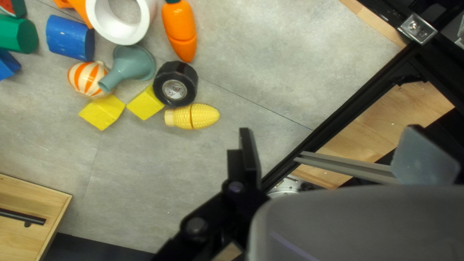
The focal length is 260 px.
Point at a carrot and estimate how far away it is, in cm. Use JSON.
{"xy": [181, 31], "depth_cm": 28.1}
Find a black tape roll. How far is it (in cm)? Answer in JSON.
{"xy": [175, 84], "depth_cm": 32.9}
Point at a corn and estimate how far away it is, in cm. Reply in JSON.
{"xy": [192, 117], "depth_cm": 36.2}
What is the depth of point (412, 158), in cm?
13.8
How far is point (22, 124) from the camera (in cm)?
42.2
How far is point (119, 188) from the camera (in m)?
0.543
